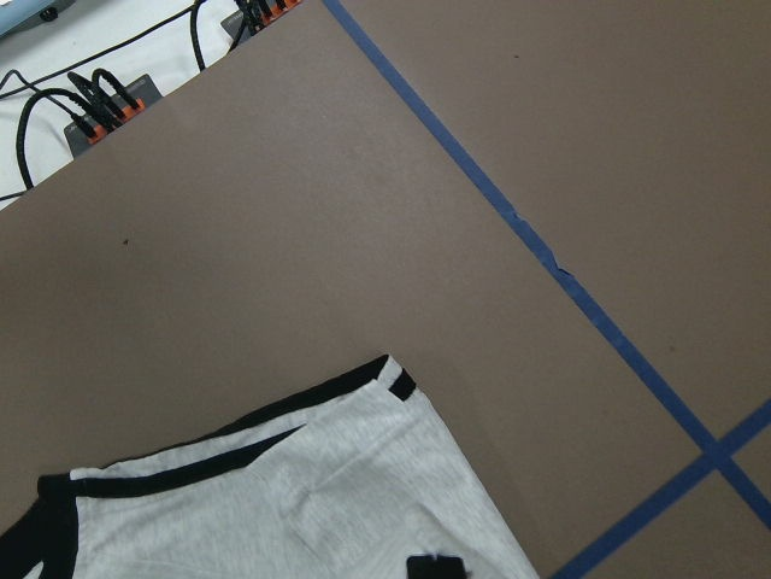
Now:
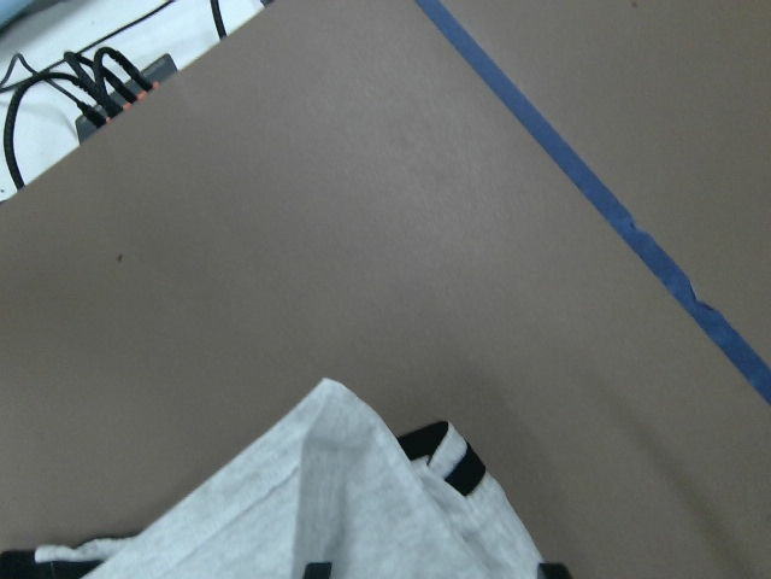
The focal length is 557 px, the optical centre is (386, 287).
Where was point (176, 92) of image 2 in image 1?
[169, 110]
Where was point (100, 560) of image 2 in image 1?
[123, 477]
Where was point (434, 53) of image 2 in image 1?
[373, 87]
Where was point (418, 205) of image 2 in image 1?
[364, 200]
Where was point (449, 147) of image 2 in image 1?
[386, 158]
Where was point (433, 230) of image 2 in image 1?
[375, 219]
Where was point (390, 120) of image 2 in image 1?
[342, 136]
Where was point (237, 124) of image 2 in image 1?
[220, 137]
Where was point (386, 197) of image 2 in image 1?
[340, 194]
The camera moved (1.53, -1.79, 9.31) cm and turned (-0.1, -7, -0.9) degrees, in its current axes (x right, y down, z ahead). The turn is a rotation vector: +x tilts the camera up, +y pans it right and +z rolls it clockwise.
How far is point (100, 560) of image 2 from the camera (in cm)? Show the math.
Match in image 1: (123, 477)
Lens distortion: small
Corrected for the turn = (123, 477) rotated by (0.1, 7, 0.9) degrees = (199, 463)
Disparity in x = 199 - 100 = 99 px
Pixels from centre = 199 - 386 = -187 px
Depth = (focal length * move right - pixels from centre * move ahead) / disparity = (557 * 1.53 - (-187) * 9.31) / 99 = (852.21 - (-1740.97)) / 99 = 2593.18 / 99 = 26.2 cm
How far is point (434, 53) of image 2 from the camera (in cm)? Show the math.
Match in image 1: (373, 87)
Lens distortion: small
Corrected for the turn = (373, 87) rotated by (0.1, 7, 0.9) degrees = (444, 85)
Disparity in y = 85 - 53 = 32 px
Pixels from centre = 85 - 287 = -202 px
Depth = (focal length * move down - pixels from centre * move ahead) / disparity = (557 * (-1.79) - (-202) * 9.31) / 32 = (-997.03 - (-1880.62)) / 32 = 883.59 / 32 = 27.6 cm
